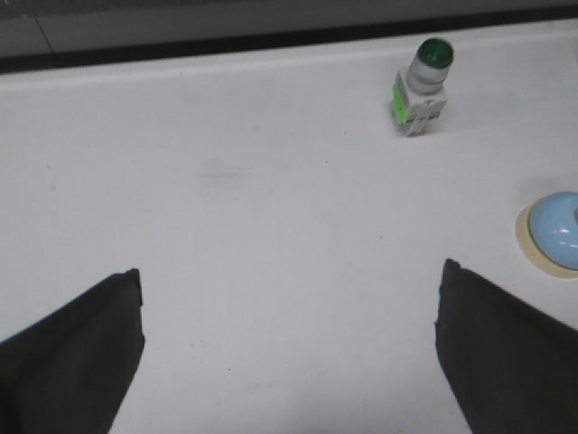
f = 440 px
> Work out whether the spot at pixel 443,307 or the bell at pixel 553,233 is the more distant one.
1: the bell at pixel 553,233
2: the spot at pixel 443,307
1
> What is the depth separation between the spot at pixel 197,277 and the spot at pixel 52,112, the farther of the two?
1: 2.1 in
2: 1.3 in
1
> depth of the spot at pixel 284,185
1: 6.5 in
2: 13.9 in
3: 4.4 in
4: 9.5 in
2
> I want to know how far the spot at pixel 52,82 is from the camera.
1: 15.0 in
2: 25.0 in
1
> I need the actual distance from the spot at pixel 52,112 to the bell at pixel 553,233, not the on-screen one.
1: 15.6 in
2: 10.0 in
1
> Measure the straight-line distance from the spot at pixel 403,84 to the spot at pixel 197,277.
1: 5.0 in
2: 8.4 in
2
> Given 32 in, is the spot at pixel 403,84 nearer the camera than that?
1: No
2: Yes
2
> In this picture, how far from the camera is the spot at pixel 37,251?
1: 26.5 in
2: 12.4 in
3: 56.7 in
2
